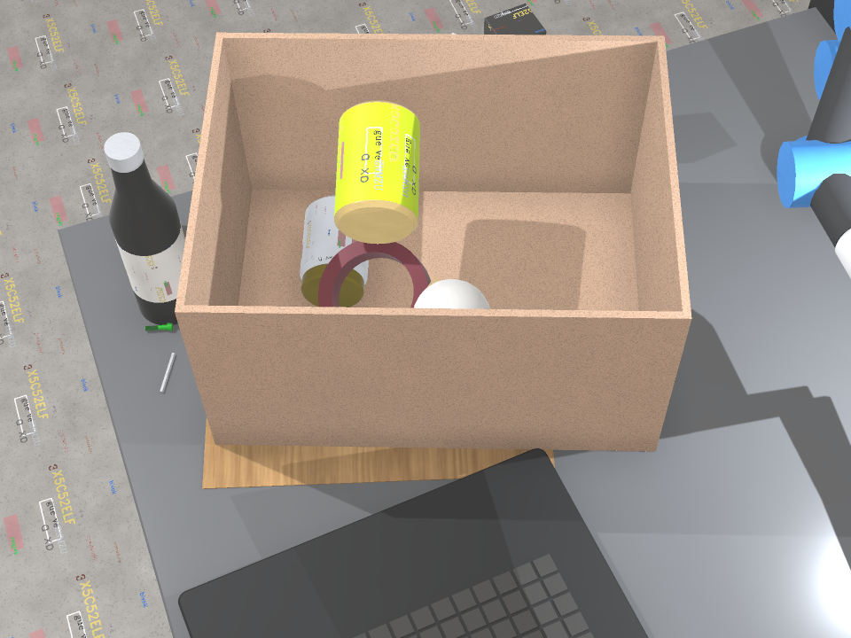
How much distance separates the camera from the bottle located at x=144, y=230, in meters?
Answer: Somewhere near 1.2 m.
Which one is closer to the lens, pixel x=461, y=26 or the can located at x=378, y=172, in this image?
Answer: The can located at x=378, y=172 is nearer the lens.
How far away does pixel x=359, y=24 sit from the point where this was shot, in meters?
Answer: Estimated at 2.6 m.
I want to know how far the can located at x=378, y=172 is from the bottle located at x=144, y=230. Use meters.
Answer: Just about 0.2 m.
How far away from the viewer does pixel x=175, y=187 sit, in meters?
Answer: I'd say 2.4 m.
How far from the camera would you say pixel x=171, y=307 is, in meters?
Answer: Roughly 1.3 m.
